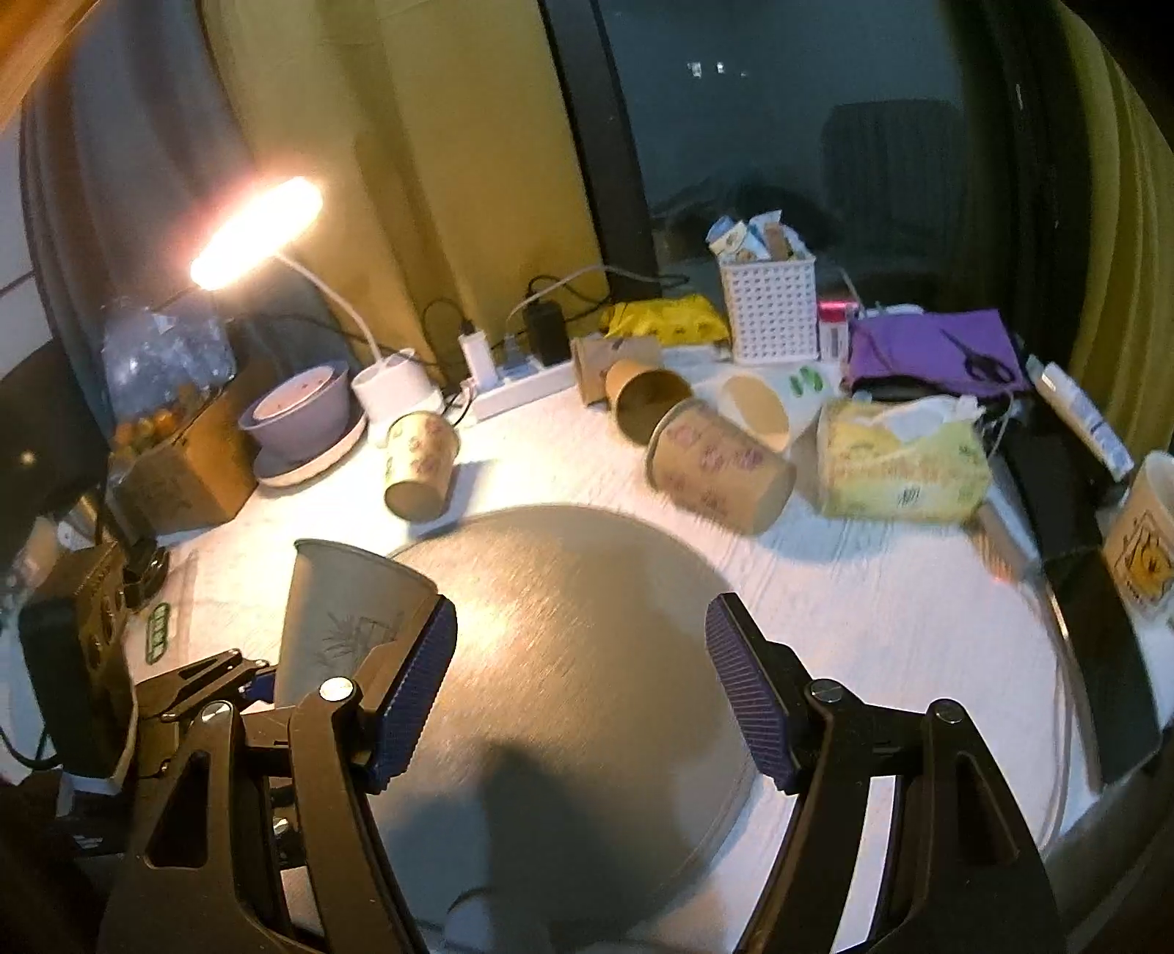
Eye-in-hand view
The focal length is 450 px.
Length of the printed brown cup located at column 723, row 475? Reply in plain English. -> Around 9.8 centimeters, longest side.
Could a parallel gripper set to 3 centimeters close around the printed brown cup located at column 723, row 475? (Y/N) -> N
What distance separates the purple cloth located at column 890, row 346 from the white perforated basket located at column 772, row 306? Reply in plain English. -> Roughly 13.2 centimeters in a straight line.
Guess how far the white perforated basket located at column 772, row 306 is from the lens. Reply in plain English. -> 41.1 centimeters, roughly.
